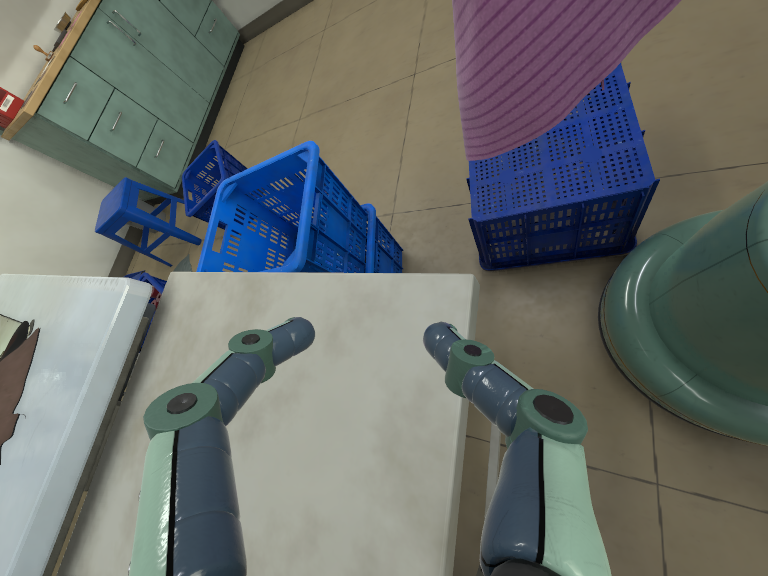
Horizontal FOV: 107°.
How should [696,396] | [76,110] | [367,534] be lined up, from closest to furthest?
1. [367,534]
2. [696,396]
3. [76,110]

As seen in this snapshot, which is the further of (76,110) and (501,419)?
(76,110)

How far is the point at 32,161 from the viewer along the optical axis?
1941mm

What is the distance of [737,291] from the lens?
0.369m

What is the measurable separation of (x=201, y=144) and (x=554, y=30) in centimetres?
290.8

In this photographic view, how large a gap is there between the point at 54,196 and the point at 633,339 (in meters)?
3.321

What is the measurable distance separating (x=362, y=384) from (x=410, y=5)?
7.202ft

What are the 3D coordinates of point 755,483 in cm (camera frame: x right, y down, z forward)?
(76.1, 40.1, 58.0)

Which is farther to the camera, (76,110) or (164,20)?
(164,20)

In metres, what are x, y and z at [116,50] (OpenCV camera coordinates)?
(-1.747, -1.551, 1.849)

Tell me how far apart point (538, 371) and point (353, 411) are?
715 mm

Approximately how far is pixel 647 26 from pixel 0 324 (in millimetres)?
1415

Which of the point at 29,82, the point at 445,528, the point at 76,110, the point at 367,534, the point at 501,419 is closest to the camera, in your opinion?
the point at 501,419

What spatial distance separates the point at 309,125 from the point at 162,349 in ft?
5.523

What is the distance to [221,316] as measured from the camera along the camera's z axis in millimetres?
442

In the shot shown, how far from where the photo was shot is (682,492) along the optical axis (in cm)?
62.1

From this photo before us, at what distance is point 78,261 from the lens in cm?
214.7

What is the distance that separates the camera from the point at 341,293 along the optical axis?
1.126 feet

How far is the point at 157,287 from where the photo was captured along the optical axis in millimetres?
1429

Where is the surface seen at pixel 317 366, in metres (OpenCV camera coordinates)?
(-0.077, 0.091, 0.327)

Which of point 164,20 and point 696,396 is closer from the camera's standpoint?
point 696,396

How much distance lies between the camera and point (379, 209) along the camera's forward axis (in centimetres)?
127.9

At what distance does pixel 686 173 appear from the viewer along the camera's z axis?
789 millimetres
